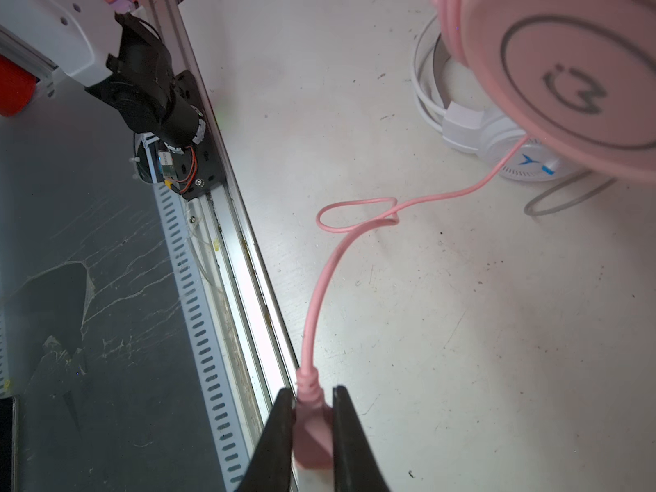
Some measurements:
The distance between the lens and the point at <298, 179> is 36.7cm.
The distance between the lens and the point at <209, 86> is 42.5cm.
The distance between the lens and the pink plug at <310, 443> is 7.0cm.
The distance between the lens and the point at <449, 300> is 30.6cm.
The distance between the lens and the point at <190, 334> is 36.1cm.
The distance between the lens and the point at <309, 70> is 39.0cm.
